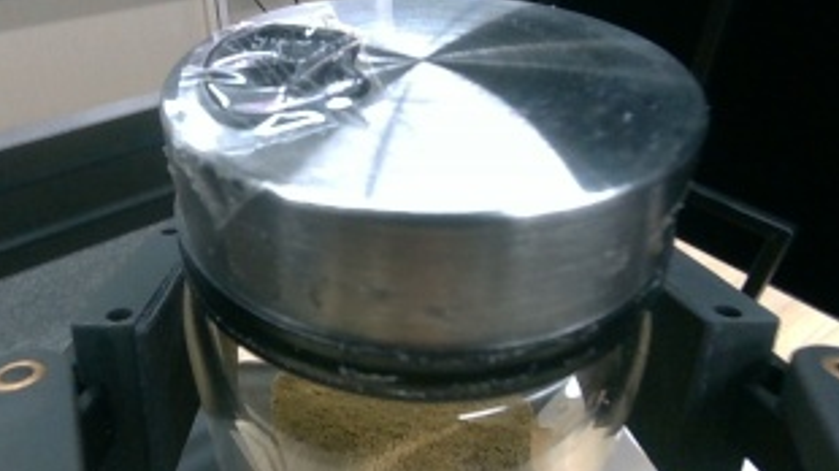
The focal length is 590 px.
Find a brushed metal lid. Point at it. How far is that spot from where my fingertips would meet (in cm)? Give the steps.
Where the fingertips would meet: at (397, 245), depth ~ 11.4 cm
Brushed metal lid: at (434, 144), depth ~ 5.8 cm
Forward = object depth - fingertip depth = 5.8 - 11.4 = -5.6 cm
Right of the fingertips ~ -0.1 cm
Down from the fingertips ~ -1.4 cm
Total distance = sqrt(forward**2 + right**2 + down**2) = sqrt((-5.6)**2 + (-0.1)**2 + (-1.4)**2) = 5.8 cm
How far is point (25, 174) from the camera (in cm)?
24.9
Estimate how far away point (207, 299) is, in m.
0.067
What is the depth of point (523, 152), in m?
0.057
